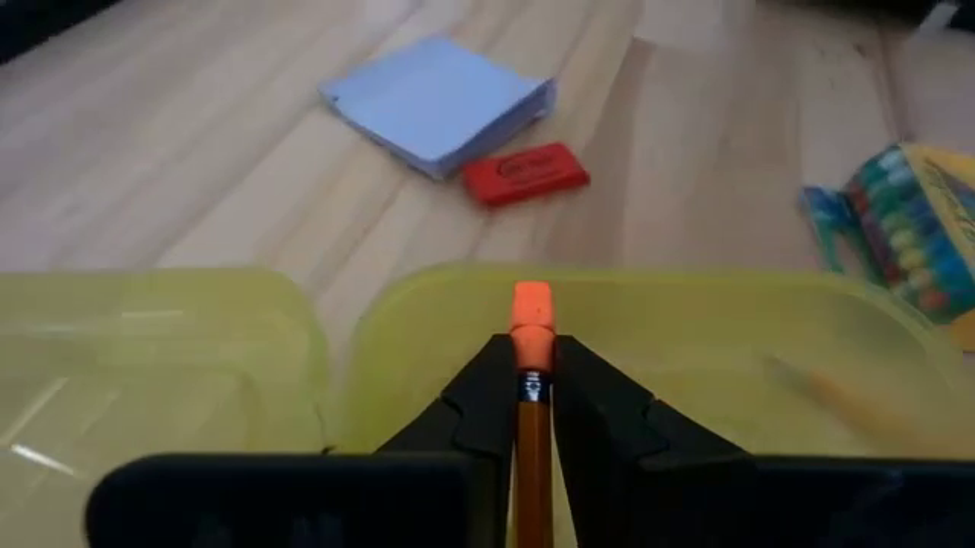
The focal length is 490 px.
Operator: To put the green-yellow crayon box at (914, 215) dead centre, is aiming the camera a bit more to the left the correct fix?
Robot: No.
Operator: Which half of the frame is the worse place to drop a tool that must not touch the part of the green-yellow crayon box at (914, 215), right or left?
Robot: Right.
